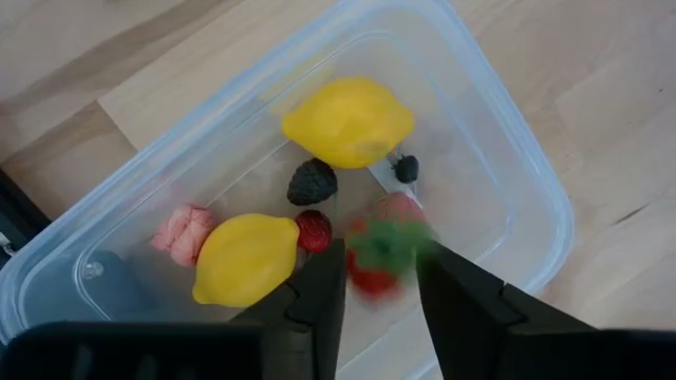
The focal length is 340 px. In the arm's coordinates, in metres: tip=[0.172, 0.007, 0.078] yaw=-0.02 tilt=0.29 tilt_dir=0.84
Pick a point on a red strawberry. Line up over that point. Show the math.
Red strawberry: pixel (313, 222)
Spot straight below the gripper: (329, 206)
Error right in the image ~ -0.011 m
Error up in the image ~ -0.005 m
Image right, in the arm's axes = (cos(yaw), sin(yaw)) = (cos(-0.02), sin(-0.02)) = (1.000, -0.020)
Image up, in the arm's axes = (-sin(yaw), cos(yaw)) = (0.020, 1.000)
Move = error right * image right + error up * image up = -0.011 * (1.000, -0.020) + (-0.005) * (0.020, 1.000) = (-0.011, -0.005) m
Target = tip + move = (0.172, 0.007) + (-0.011, -0.005) = (0.161, 0.002) m
Length of the move = sqrt((-0.011)**2 + (-0.005)**2) = 0.012 m
Lined up before the move (within 0.02 m)? 0.012 < 0.02, so yes
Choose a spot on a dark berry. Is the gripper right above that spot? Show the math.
Dark berry: pixel (313, 185)
Spot straight below the gripper: (329, 206)
Error right in the image ~ -0.011 m
Error up in the image ~ 0.015 m
Image right, in the arm's axes = (cos(yaw), sin(yaw)) = (cos(-0.02), sin(-0.02)) = (1.000, -0.020)
Image up, in the arm's axes = (-sin(yaw), cos(yaw)) = (0.020, 1.000)
Move = error right * image right + error up * image up = -0.011 * (1.000, -0.020) + 0.015 * (0.020, 1.000) = (-0.011, 0.015) m
Target = tip + move = (0.172, 0.007) + (-0.011, 0.015) = (0.161, 0.022) m
Length of the move = sqrt((-0.011)**2 + 0.015**2) = 0.019 m
Lined up (within 0.02 m)? 0.019 < 0.02, so yes
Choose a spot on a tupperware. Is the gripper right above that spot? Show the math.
Tupperware: pixel (518, 201)
Spot straight below the gripper: (329, 206)
Error right in the image ~ 0.124 m
Error up in the image ~ -0.001 m
Image right, in the arm's axes = (cos(yaw), sin(yaw)) = (cos(-0.02), sin(-0.02)) = (1.000, -0.020)
Image up, in the arm's axes = (-sin(yaw), cos(yaw)) = (0.020, 1.000)
Move = error right * image right + error up * image up = 0.124 * (1.000, -0.020) + (-0.001) * (0.020, 1.000) = (0.124, -0.003) m
Target = tip + move = (0.172, 0.007) + (0.124, -0.003) = (0.296, 0.004) m
Length of the move = sqrt(0.124**2 + (-0.003)**2) = 0.124 m
Lined up (within 0.02 m)? 0.124 >= 0.02, so no
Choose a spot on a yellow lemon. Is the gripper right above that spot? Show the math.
Yellow lemon: pixel (351, 122)
Spot straight below the gripper: (329, 206)
Error right in the image ~ 0.004 m
Error up in the image ~ 0.045 m
Image right, in the arm's axes = (cos(yaw), sin(yaw)) = (cos(-0.02), sin(-0.02)) = (1.000, -0.020)
Image up, in the arm's axes = (-sin(yaw), cos(yaw)) = (0.020, 1.000)
Move = error right * image right + error up * image up = 0.004 * (1.000, -0.020) + 0.045 * (0.020, 1.000) = (0.005, 0.045) m
Target = tip + move = (0.172, 0.007) + (0.005, 0.045) = (0.177, 0.052) m
Length of the move = sqrt(0.005**2 + 0.045**2) = 0.045 m
Lined up (within 0.02 m)? 0.045 >= 0.02, so no
